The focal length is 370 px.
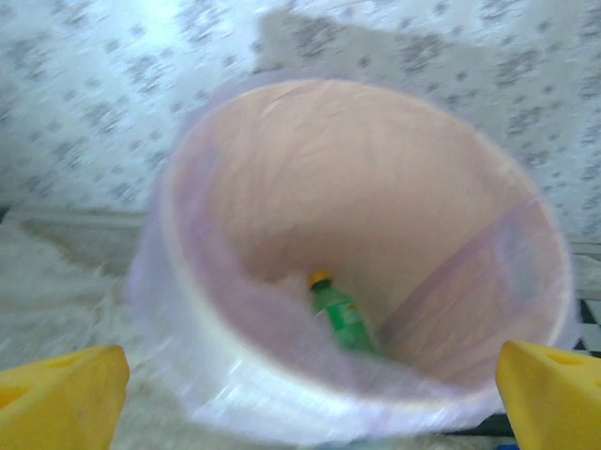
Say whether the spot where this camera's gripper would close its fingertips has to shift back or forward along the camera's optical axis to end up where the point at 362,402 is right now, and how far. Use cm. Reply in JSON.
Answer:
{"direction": "forward", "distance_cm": 6.2}

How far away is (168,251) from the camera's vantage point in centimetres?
18.7

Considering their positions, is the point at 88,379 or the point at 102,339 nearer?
the point at 88,379

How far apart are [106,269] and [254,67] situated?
1.075ft

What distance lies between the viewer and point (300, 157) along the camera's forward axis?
36.6 cm

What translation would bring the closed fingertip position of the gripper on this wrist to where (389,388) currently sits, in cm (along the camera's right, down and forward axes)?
(3.5, 3.6, 6.7)

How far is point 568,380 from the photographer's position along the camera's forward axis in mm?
68

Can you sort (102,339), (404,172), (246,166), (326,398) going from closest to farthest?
(326,398)
(246,166)
(404,172)
(102,339)

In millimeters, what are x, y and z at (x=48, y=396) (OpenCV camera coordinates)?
(-48, 32, 68)

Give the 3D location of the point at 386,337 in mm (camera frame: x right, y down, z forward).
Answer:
(101, 139, 455)

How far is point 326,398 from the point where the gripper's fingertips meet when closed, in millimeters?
74

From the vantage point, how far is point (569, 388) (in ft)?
0.221

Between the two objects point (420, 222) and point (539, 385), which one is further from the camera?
point (420, 222)

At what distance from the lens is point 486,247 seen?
0.307 metres

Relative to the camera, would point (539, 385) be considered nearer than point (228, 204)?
Yes

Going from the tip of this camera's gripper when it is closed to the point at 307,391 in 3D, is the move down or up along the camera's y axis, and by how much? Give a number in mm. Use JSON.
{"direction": "down", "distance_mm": 36}

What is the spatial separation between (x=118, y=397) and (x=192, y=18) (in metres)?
0.362

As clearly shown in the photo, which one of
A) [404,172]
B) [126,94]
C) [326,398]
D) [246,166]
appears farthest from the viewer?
[126,94]

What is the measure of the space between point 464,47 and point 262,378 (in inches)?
15.52

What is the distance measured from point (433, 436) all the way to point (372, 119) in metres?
0.372

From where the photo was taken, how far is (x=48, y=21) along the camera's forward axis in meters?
0.346

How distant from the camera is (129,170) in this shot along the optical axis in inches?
19.61

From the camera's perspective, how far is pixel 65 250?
0.499m

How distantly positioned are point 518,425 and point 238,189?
0.976 ft

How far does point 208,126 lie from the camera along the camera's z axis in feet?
0.833

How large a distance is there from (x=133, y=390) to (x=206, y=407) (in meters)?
0.290

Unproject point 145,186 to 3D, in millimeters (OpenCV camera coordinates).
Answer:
(-227, -56, 522)
